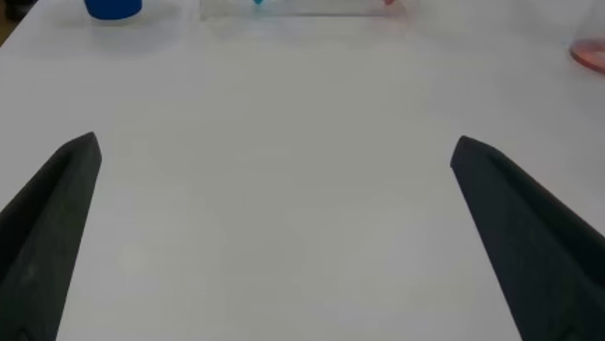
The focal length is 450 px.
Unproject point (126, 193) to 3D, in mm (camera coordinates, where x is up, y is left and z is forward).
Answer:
(-15, 117, 288)

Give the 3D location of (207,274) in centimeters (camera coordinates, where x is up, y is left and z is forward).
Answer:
(-5.9, 5.4, 25.0)

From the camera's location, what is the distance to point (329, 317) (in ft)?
0.792

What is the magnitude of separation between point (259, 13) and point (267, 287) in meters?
0.345

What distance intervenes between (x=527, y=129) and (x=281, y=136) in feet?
0.645

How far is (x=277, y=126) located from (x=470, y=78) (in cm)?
19.4

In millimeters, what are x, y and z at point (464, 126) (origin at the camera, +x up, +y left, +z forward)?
(35, -127, 379)

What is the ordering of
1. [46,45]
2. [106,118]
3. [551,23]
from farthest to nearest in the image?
[551,23]
[46,45]
[106,118]

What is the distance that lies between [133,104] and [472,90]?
0.294 m

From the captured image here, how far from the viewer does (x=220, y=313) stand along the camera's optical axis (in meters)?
0.234

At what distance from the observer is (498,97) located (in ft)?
1.360

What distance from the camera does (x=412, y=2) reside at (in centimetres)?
52.7

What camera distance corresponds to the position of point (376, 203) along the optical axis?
30.6 cm

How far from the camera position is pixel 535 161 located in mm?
354

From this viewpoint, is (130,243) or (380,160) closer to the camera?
(130,243)

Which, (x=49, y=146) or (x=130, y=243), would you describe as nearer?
(x=130, y=243)

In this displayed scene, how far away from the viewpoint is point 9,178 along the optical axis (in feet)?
0.940

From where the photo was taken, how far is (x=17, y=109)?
0.340m

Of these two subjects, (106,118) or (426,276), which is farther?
(106,118)

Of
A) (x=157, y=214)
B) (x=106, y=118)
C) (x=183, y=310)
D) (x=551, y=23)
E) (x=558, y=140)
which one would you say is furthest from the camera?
(x=551, y=23)

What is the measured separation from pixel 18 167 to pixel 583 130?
0.432 metres

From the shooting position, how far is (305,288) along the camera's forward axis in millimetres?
252

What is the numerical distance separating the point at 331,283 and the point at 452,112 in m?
0.203
